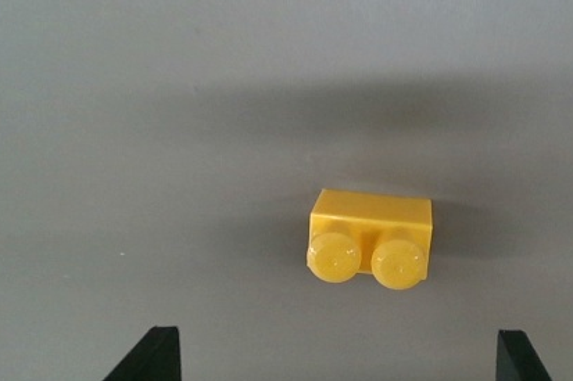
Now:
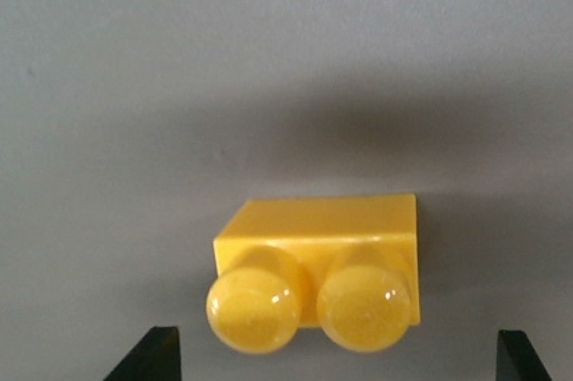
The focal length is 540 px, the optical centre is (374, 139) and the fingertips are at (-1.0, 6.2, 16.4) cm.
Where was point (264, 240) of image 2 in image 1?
[340, 217]
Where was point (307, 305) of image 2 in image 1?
[365, 257]
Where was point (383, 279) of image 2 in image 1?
[411, 248]
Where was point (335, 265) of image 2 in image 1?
[382, 238]
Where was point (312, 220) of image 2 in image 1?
[367, 208]
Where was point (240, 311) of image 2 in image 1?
[328, 256]
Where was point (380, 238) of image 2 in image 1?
[409, 225]
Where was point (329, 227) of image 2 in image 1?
[378, 214]
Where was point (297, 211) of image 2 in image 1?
[356, 201]
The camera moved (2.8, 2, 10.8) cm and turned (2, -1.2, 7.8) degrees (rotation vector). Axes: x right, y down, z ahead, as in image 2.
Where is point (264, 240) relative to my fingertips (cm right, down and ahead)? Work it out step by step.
Match in image 1: (340, 217)
Lens distortion: small
Without the rotation = (340, 217) rotated by (-2, 1.2, -7.8) degrees = (363, 239)
Parallax in x = 363 - 264 = 99 px
Pixels from centre = 363 - 374 = -11 px
Depth = (focal length * move right - pixels from centre * move ahead) / parallax = (540 * 2.8 - (-11) * 10.8) / 99 = (1512 - (-118.8)) / 99 = 1630.8 / 99 = 16.5 cm
Right of the camera = (x - centre x) * depth / focal length = (264 - 374) * 16.5 / 540 = -3.4 cm
Down from the camera = (y - centre y) * depth / focal length = (240 - 139) * 16.5 / 540 = 3.1 cm
From the fingertips = (right, down, depth) - fingertips = (-3.4, 3.1, 16.5) - (-1.0, 6.2, 16.4) = (-2.4, -3.1, 0.1) cm
Is that point where the fingertips would close? no
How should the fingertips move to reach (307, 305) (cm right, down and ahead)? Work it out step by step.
Match in image 1: (365, 257)
Lens distortion: small
Without the rotation = (365, 257) rotated by (-2, 1.2, -7.8) degrees = (394, 276)
Parallax in x = 394 - 307 = 87 px
Pixels from centre = 394 - 374 = 20 px
Depth = (focal length * move right - pixels from centre * move ahead) / parallax = (540 * 2.8 - 20 * 10.8) / 87 = (1512 - 216) / 87 = 1296 / 87 = 14.9 cm
Right of the camera = (x - centre x) * depth / focal length = (307 - 374) * 14.9 / 540 = -1.8 cm
Down from the camera = (y - centre y) * depth / focal length = (305 - 139) * 14.9 / 540 = 4.6 cm
From the fingertips = (right, down, depth) - fingertips = (-1.8, 4.6, 14.9) - (-1.0, 6.2, 16.4) = (-0.8, -1.6, -1.5) cm
Is that point where the fingertips would close? maybe
